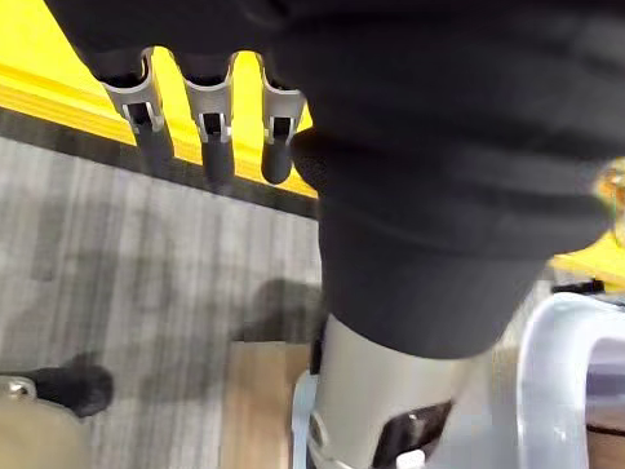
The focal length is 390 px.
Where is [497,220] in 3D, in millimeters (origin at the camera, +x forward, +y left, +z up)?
(65, -30, 2)

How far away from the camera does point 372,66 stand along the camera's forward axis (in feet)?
0.193

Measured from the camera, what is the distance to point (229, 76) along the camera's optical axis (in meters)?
0.140

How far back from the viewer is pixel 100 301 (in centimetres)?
53.1

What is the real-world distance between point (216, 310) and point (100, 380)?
18.0 cm

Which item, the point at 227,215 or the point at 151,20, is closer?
the point at 151,20

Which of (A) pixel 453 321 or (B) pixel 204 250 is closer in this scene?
(A) pixel 453 321

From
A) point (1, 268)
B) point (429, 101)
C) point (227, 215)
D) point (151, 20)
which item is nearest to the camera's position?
point (429, 101)

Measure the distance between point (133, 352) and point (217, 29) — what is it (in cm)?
55.5

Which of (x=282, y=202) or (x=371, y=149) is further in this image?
(x=282, y=202)

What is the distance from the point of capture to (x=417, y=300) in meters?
0.080

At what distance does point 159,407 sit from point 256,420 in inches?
5.50

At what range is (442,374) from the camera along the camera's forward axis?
96 millimetres

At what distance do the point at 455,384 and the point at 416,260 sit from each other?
0.048 metres

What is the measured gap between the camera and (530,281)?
8.4 centimetres

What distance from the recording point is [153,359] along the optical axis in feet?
1.801

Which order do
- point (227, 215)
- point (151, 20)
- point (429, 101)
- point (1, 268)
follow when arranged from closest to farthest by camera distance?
point (429, 101) → point (151, 20) → point (1, 268) → point (227, 215)

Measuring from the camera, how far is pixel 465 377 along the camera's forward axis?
0.103m

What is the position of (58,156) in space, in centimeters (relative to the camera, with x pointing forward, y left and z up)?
(54.1, 36.3, 11.1)

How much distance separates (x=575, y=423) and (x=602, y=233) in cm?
19.1

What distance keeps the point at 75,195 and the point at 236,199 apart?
0.240 m

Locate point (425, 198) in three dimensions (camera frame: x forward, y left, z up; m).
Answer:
(0.065, -0.019, 0.006)

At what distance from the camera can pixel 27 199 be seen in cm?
51.3
